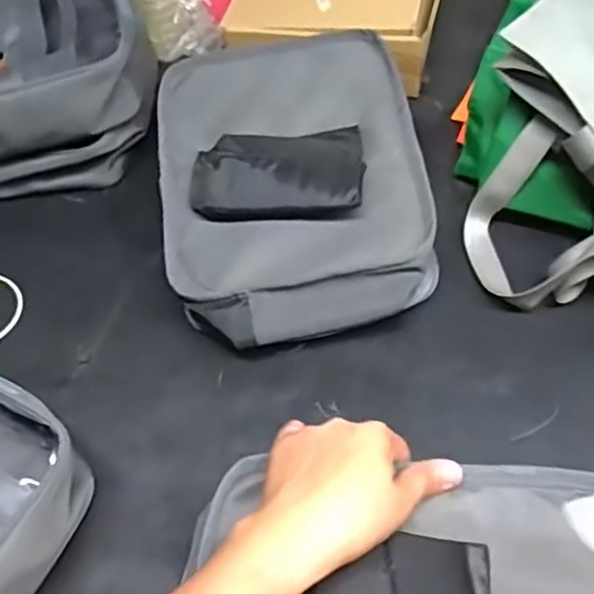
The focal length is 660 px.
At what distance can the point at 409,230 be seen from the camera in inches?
20.52

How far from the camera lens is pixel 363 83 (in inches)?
23.97

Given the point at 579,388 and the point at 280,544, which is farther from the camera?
the point at 579,388

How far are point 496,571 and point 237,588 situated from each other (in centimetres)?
15.3

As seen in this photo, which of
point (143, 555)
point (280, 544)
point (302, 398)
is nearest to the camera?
point (280, 544)

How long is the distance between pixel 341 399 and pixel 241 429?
8.0 centimetres

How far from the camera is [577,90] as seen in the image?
479 millimetres

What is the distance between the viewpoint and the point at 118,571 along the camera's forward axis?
44.7cm

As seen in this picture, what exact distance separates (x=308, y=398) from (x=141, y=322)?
163 millimetres

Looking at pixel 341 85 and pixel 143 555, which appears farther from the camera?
pixel 341 85

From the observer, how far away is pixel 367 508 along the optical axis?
34.2cm

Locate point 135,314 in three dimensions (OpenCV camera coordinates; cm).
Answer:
(-13.9, 1.5, 57.6)

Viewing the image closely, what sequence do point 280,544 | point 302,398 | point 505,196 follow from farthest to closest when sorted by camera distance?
point 505,196 > point 302,398 > point 280,544

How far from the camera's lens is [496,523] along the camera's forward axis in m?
0.381

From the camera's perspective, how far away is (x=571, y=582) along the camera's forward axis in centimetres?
35.6

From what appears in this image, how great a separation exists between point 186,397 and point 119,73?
29.4 centimetres

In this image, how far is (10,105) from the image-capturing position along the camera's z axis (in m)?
0.592

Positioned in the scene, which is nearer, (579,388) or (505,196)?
(579,388)

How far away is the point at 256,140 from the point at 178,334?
0.581ft

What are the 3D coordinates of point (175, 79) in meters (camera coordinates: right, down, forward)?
(-0.115, -0.206, 0.639)

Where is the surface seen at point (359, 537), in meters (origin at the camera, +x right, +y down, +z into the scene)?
(0.032, 0.124, 0.338)

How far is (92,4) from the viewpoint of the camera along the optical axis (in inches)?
26.03

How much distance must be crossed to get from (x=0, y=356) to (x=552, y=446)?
44.1 centimetres
